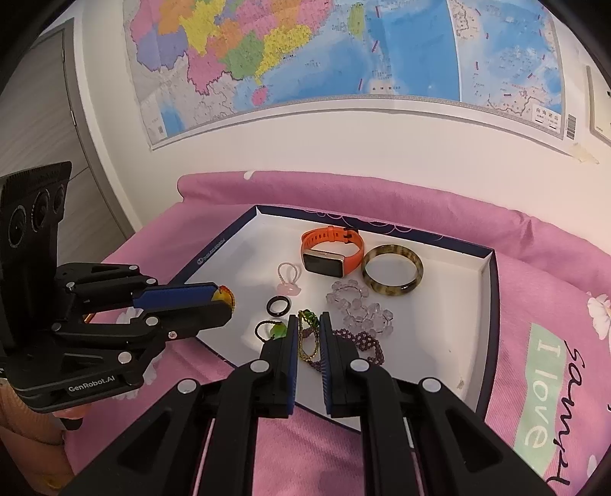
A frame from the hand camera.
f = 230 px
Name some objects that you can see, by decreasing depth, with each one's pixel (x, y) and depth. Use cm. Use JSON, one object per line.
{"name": "pink hair tie", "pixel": [285, 288], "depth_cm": 22.5}
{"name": "orange smartwatch", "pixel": [337, 266], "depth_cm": 21.6}
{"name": "tortoiseshell bangle", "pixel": [377, 287], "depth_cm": 20.0}

